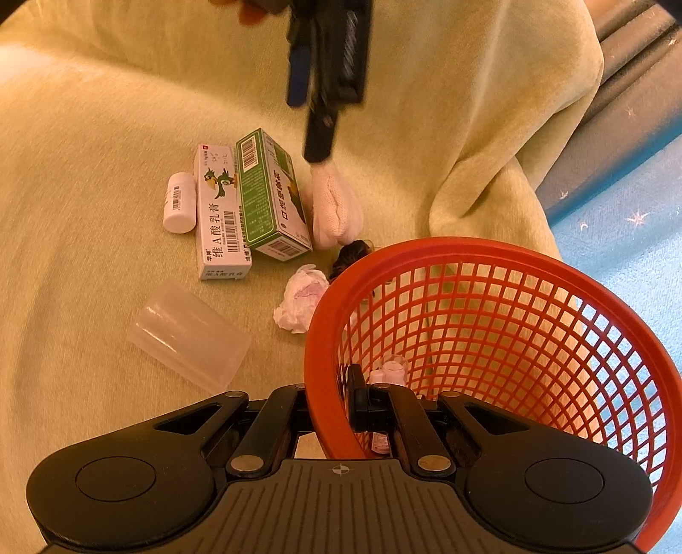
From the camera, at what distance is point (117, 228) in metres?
0.18

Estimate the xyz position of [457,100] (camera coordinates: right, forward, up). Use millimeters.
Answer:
(113, 271, 196)

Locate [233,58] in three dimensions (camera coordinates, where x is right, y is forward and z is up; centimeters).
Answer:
(-11.4, 23.7, 23.0)

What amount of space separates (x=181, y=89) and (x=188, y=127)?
63 millimetres

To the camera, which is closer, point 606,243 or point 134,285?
point 134,285

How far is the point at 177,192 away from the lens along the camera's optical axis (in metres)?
0.20

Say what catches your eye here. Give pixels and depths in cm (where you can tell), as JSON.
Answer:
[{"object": "basket", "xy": [490, 255]}, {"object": "white ointment box", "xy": [219, 213], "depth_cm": 20.6}, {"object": "white sock", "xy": [334, 209], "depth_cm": 22.1}]

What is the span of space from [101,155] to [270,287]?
0.19m

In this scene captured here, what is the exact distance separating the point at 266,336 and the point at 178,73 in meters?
0.29

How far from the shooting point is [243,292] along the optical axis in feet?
0.72

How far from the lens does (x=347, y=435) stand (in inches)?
3.14

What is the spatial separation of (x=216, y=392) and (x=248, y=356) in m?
0.03

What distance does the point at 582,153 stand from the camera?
0.31 meters

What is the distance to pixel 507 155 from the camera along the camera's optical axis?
29.2 cm

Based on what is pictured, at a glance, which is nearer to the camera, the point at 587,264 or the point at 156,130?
the point at 156,130

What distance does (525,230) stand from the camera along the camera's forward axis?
29.5 centimetres

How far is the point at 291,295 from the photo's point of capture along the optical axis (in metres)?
0.21

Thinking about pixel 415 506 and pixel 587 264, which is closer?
pixel 415 506
